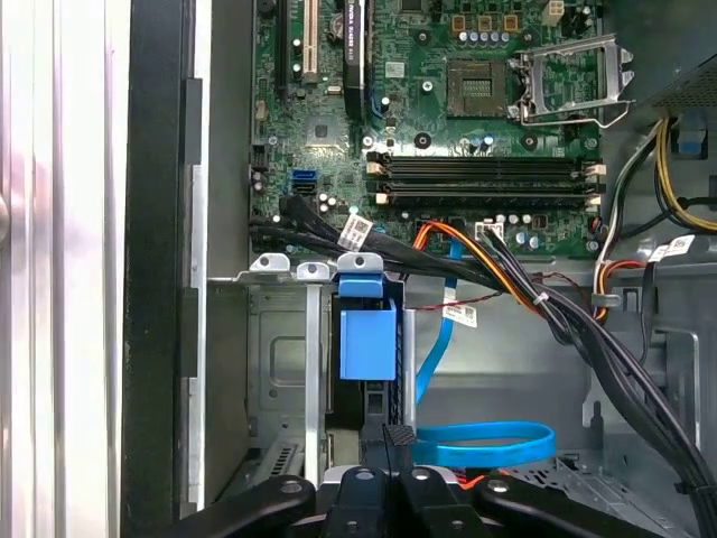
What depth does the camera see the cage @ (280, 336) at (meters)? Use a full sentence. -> The range from the camera to the cage @ (280, 336) is 0.324 m.
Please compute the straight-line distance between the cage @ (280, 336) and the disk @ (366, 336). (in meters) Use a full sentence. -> Measured point to point, the cage @ (280, 336) and the disk @ (366, 336) are 0.169 m apart.
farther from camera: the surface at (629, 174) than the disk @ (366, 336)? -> Yes
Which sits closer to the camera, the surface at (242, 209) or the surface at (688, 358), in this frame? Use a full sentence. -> Between the surface at (688, 358) and the surface at (242, 209), the nearer to the camera turns out to be the surface at (688, 358).
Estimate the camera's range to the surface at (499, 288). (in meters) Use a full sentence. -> Seen from the camera, the surface at (499, 288) lies at a depth of 0.261 m.
